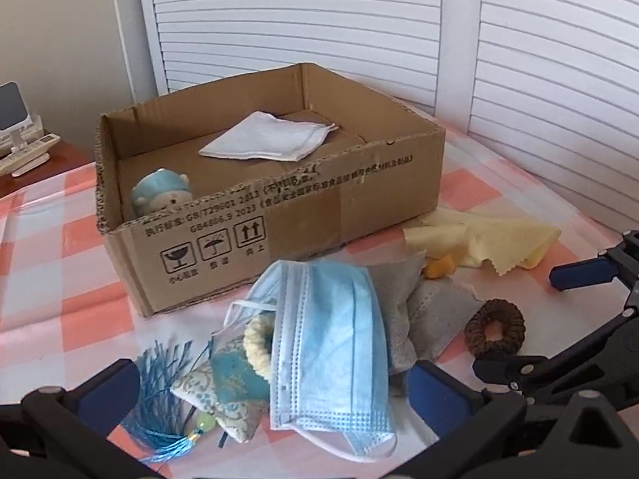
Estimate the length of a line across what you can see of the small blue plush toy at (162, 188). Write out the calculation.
Physical size ≈ 4.5 cm
Opposite edges: (130, 198), (188, 181)
Size in pixels = sqrt((188 - 130)^2 + (198 - 181)^2) = 60 px
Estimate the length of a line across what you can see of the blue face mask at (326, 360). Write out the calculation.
Physical size ≈ 5.8 cm
Opposite edges: (272, 375), (385, 345)
Size in pixels = sqrt((385 - 272)^2 + (375 - 345)^2) = 117 px
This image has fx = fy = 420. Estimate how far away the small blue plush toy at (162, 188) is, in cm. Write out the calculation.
Depth = focal length * physical size / size in pixels = 420 * 4.5 / 60 = 31.5 cm
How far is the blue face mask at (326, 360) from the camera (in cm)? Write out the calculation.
Depth = focal length * physical size / size in pixels = 420 * 5.8 / 117 = 20.8 cm
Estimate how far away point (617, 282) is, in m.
0.254
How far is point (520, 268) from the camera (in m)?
0.281
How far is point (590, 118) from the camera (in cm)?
35.7
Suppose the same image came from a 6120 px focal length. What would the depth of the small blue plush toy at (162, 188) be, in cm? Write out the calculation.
Depth = focal length * physical size / size in pixels = 6120 * 4.5 / 60 = 459.0 cm
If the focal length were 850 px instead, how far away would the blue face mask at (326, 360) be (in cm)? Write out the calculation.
Depth = focal length * physical size / size in pixels = 850 * 5.8 / 117 = 42.1 cm
